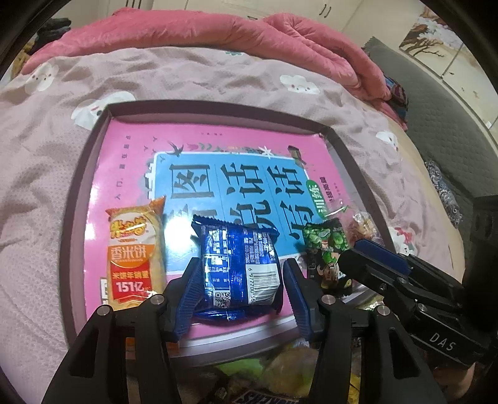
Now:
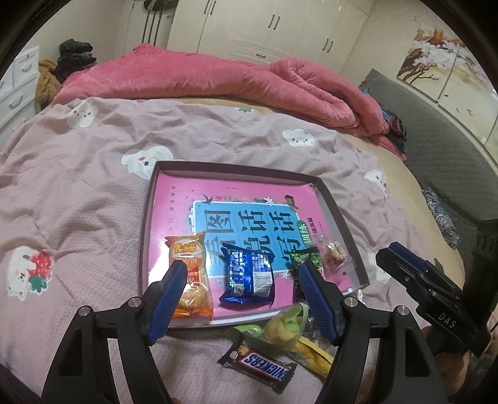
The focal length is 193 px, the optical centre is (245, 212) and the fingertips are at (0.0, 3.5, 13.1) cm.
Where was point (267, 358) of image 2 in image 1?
[271, 394]
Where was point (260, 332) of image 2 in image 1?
[262, 370]
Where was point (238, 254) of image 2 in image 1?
[219, 234]
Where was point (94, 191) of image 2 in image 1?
[29, 158]
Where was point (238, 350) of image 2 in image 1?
[226, 387]
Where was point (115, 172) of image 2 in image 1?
[58, 129]
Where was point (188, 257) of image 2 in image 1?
[131, 244]
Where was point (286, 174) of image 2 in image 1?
[288, 118]
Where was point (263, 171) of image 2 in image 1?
[257, 112]
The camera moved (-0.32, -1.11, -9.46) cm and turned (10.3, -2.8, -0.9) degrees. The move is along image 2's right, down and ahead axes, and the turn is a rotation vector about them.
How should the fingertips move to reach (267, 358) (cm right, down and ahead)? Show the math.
Same point in image 1: (271, 394)
Lens distortion: too large to triangulate
Depth: about 15.8 cm
Right of the camera: about 2.3 cm
Down from the camera: about 15.3 cm
Offset = (right, down, depth) - fingertips = (2.3, 15.3, 15.8) - (0.0, 3.5, 13.1) = (2.3, 11.8, 2.7) cm
Between the fingers? no
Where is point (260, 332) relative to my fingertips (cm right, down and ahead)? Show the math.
Same point in image 1: (262, 370)
Lens distortion: too large to triangulate
Depth: about 15.7 cm
Right of the camera: about 1.5 cm
Down from the camera: about 11.3 cm
Offset = (right, down, depth) - fingertips = (1.5, 11.3, 15.7) - (0.0, 3.5, 13.1) = (1.5, 7.8, 2.6) cm
Between the fingers? no
